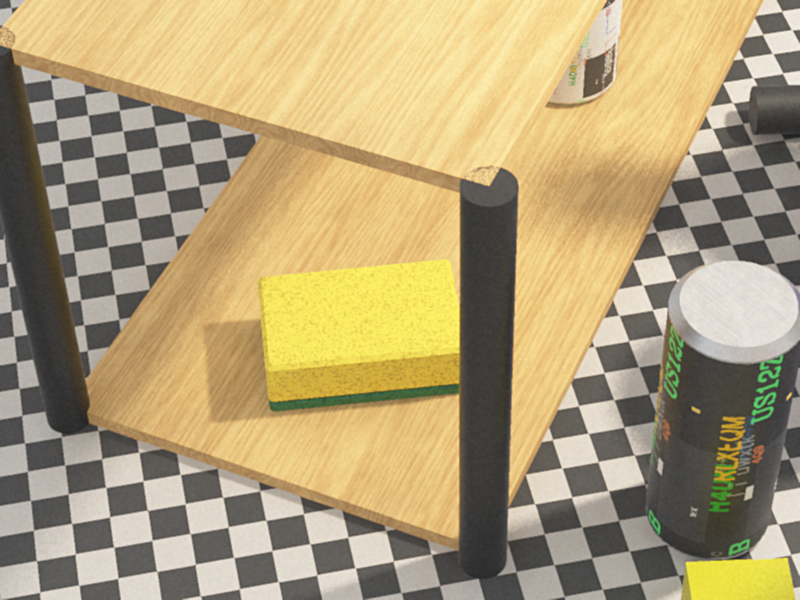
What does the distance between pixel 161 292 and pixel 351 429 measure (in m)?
0.125

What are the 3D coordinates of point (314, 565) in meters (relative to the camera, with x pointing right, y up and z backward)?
(-0.036, -0.113, -0.854)

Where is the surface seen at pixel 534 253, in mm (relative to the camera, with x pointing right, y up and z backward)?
(65, 22, -967)

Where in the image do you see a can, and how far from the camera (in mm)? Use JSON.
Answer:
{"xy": [722, 407], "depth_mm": 775}

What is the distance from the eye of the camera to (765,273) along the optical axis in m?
0.780

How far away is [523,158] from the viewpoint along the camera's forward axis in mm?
1013

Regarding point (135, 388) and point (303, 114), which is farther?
point (135, 388)

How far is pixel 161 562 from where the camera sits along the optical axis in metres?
0.856

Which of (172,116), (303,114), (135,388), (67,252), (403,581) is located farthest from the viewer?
(172,116)

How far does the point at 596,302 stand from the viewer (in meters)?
0.944

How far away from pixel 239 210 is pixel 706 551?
0.969 ft

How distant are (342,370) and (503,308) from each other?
17.3 centimetres

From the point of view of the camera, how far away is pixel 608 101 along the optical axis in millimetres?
1041

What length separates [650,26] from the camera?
108.2 cm

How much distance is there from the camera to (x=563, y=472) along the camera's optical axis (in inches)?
34.85

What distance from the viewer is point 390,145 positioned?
710 millimetres

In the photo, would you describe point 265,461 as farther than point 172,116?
No

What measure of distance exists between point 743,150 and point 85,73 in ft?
1.329
